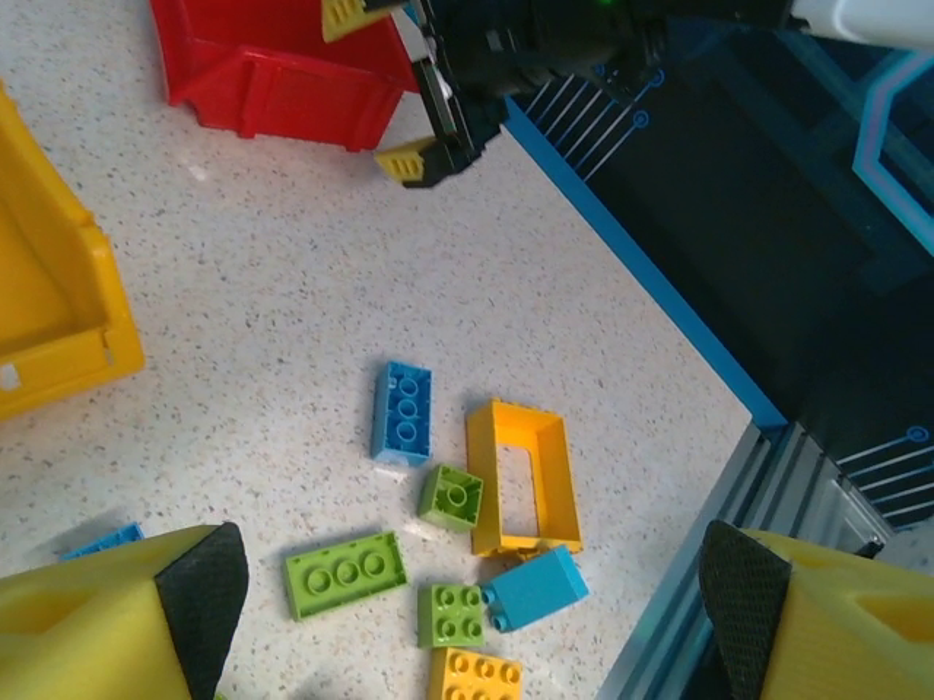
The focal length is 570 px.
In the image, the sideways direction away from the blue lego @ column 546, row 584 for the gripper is left.
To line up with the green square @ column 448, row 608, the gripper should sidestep left.
